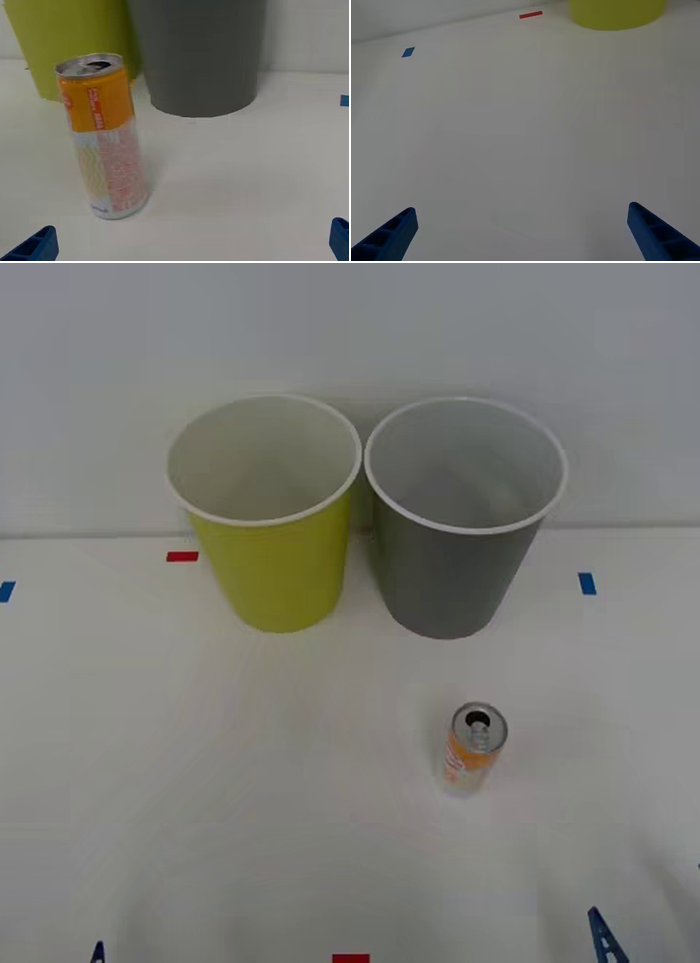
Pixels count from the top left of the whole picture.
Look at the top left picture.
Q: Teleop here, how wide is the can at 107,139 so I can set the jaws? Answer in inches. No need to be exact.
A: The can at 107,139: about 2 in.
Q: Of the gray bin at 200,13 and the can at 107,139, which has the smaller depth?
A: It's the can.
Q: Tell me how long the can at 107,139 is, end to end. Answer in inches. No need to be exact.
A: It comes to about 5 in.
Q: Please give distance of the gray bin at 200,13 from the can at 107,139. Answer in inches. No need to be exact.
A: Roughly 8 in.
